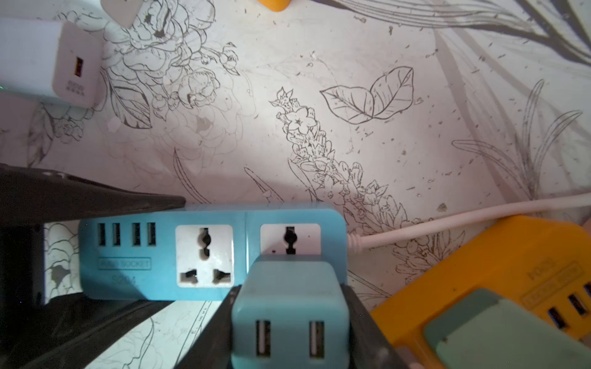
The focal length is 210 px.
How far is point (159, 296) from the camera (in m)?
0.121
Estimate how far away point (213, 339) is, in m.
0.067
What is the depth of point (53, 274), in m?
0.160
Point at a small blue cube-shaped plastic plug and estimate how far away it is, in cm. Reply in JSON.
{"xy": [290, 310], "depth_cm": 6.7}
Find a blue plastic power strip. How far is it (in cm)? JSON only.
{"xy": [128, 271], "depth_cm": 12.2}
